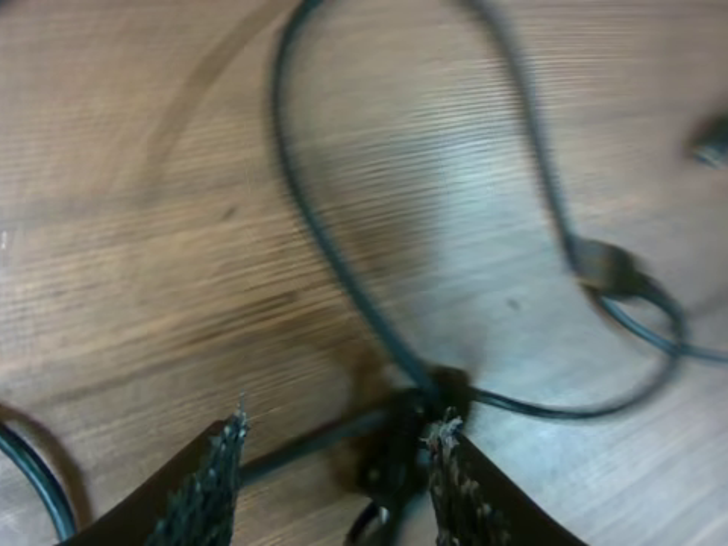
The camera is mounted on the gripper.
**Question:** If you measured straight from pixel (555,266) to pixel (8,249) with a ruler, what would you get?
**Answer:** 229 mm

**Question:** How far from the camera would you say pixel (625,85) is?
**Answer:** 263 mm

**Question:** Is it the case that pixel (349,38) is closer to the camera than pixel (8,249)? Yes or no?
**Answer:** no

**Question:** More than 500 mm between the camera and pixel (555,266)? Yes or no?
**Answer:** no

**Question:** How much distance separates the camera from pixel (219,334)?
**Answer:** 172 mm

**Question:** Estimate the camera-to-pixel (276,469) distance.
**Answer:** 187 mm

